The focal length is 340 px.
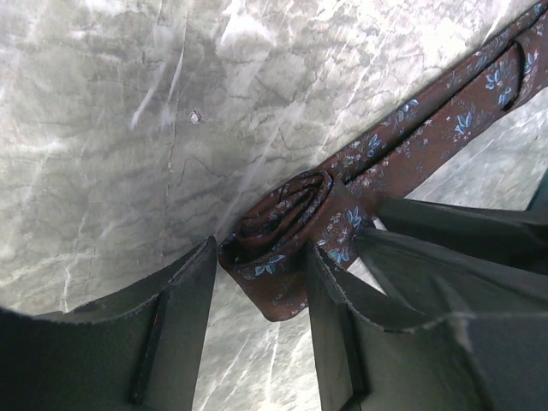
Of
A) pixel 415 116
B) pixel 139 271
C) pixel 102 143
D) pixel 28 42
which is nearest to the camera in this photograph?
pixel 28 42

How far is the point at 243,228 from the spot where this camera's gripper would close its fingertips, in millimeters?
11

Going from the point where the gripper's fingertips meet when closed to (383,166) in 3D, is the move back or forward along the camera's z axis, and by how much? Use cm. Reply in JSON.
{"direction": "forward", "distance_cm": 3.1}

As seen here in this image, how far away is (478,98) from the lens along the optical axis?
0.205m

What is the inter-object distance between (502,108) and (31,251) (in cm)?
28.4

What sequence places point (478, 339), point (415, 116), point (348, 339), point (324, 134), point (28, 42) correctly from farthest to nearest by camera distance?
point (415, 116), point (324, 134), point (28, 42), point (348, 339), point (478, 339)

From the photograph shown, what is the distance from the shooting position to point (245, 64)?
0.418ft

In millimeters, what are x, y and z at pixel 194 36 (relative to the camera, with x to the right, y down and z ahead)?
(-27, -58, 113)

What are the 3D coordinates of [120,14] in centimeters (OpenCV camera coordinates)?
(-4.6, -5.8, 10.0)

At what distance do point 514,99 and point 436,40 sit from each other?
0.335 ft

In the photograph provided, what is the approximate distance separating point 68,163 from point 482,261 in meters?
0.152

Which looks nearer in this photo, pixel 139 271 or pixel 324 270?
pixel 324 270

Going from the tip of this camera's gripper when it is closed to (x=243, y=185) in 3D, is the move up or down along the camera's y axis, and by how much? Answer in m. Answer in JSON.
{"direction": "up", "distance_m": 0.028}

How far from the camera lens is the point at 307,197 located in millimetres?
155

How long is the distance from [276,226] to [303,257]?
0.060 ft

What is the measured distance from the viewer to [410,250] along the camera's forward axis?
136 millimetres

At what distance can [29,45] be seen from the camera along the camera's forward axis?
0.300 feet

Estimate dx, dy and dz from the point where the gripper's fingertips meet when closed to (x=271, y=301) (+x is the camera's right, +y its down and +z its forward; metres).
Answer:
(0.005, 0.025, 0.004)

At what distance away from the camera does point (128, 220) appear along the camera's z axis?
0.416 ft

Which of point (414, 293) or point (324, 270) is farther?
point (414, 293)

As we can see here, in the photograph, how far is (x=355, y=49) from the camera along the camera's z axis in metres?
0.153

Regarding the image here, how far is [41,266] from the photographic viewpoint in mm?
116

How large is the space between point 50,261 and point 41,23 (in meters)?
0.076

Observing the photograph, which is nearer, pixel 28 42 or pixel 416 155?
pixel 28 42

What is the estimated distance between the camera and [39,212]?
4.30 inches

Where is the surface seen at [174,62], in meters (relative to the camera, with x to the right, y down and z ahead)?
(-0.034, -0.049, 0.113)

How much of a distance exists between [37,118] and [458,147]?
0.217m
